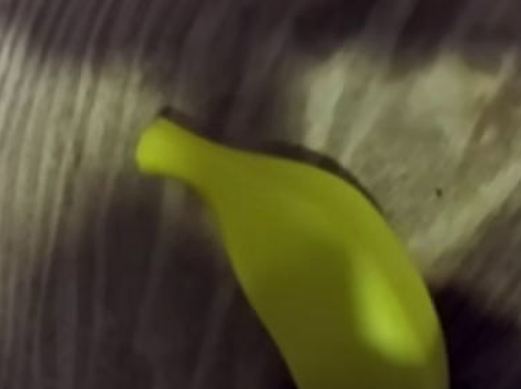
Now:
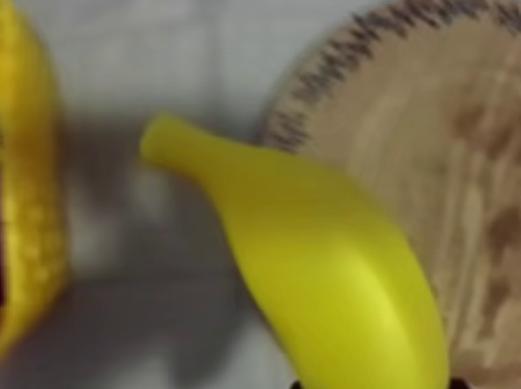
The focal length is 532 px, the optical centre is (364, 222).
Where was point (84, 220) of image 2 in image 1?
out of view
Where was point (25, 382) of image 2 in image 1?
out of view
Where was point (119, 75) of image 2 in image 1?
out of view
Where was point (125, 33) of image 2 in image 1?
out of view
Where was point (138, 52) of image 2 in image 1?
out of view
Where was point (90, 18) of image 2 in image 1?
out of view
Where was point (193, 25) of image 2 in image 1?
out of view
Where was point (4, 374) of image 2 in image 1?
out of view
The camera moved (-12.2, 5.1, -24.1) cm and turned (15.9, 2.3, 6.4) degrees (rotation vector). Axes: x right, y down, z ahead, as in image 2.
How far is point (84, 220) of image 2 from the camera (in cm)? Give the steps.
In image 1: out of view, so can't triangulate
Depth by eye ≈ 28.9 cm
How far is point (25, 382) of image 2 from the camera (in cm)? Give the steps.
In image 1: out of view, so can't triangulate
Depth by eye ≈ 28.5 cm
